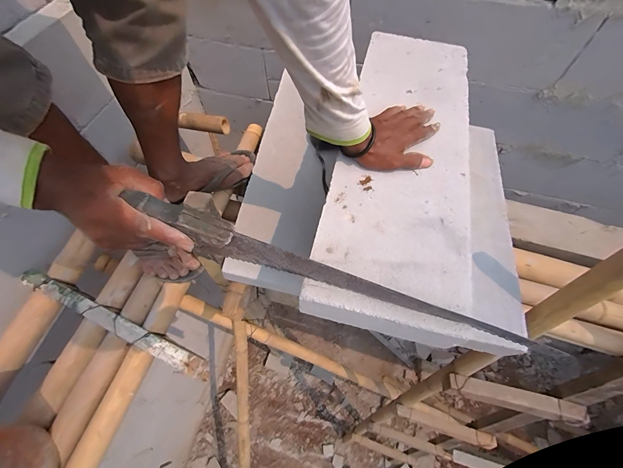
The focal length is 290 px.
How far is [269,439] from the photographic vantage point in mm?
2347

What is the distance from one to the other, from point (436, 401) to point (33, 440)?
104.04 inches

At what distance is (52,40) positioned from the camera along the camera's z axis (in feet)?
2.166

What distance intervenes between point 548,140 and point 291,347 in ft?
4.212

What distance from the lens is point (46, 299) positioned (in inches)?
25.06

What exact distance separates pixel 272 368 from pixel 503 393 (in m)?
2.191

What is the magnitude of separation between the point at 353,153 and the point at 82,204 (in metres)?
0.319

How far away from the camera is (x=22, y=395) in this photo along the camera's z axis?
71.8cm

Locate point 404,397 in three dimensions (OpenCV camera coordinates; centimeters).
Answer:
(38.2, 67.2, 117.8)

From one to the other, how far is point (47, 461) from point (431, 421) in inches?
49.01

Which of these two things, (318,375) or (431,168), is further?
(318,375)

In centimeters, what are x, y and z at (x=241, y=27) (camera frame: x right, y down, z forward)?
(-23.6, -69.9, 97.2)

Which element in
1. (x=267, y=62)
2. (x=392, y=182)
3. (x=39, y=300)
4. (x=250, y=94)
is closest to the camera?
(x=392, y=182)

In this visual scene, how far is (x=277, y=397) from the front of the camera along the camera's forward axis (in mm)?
2576

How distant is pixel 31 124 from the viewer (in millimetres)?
372

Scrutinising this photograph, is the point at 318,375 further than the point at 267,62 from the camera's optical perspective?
Yes

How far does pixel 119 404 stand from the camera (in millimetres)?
519

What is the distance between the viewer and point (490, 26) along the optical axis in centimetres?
75.4

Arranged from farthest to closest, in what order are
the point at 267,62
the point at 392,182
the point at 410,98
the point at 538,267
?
the point at 267,62
the point at 538,267
the point at 410,98
the point at 392,182

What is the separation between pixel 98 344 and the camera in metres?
0.578

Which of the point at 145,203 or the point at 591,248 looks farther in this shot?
the point at 591,248

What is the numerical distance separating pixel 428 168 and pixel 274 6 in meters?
0.295

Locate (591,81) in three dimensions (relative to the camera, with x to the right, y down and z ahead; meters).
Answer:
(0.774, -0.421, 0.791)
